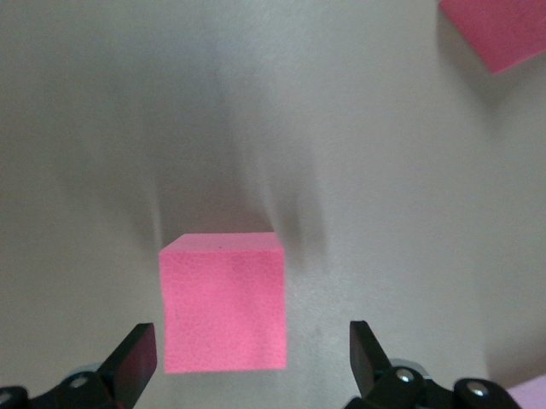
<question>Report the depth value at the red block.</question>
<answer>6.2 inches.</answer>
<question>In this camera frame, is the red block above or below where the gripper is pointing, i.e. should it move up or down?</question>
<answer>Up.</answer>
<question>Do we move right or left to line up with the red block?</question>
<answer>Left.</answer>
